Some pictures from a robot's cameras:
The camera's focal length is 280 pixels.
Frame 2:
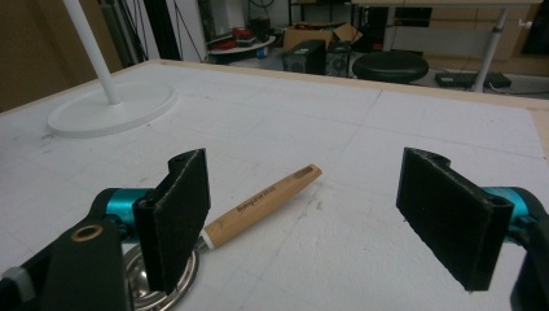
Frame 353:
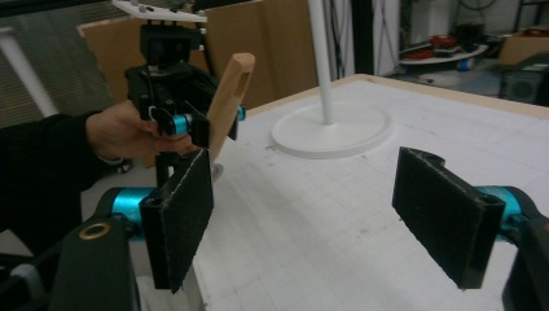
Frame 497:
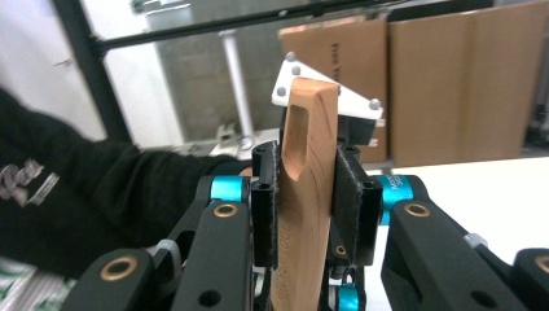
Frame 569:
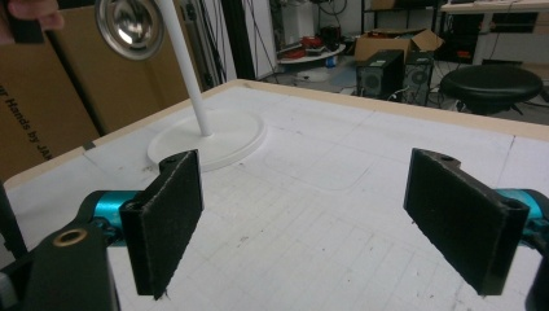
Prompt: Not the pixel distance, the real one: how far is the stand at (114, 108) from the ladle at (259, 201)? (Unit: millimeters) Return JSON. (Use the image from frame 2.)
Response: {"value_mm": 368}

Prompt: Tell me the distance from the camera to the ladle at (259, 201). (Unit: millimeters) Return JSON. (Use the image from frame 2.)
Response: {"value_mm": 239}

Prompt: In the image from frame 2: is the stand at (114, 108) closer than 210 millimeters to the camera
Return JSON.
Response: {"value": false}

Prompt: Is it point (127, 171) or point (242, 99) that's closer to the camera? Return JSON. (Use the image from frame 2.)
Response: {"value": "point (127, 171)"}

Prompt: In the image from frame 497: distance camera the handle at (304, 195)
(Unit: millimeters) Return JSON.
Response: {"value_mm": 98}

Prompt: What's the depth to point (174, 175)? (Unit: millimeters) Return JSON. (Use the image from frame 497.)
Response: {"value_mm": 370}

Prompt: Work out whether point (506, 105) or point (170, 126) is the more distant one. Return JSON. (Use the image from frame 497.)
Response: {"value": "point (170, 126)"}

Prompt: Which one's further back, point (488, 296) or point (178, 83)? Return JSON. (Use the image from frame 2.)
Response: {"value": "point (178, 83)"}

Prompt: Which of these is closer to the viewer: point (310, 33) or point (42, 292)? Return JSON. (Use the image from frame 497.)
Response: {"value": "point (42, 292)"}

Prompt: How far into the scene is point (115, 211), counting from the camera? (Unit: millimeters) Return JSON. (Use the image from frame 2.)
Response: {"value_mm": 73}

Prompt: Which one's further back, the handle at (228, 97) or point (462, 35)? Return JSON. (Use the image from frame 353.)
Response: {"value": "point (462, 35)"}

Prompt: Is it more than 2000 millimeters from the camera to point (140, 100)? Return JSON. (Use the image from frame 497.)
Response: {"value": true}

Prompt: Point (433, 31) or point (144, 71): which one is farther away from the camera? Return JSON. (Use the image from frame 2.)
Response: {"value": "point (433, 31)"}

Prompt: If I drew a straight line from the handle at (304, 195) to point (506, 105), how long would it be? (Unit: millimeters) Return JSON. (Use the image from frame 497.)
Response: {"value_mm": 1964}

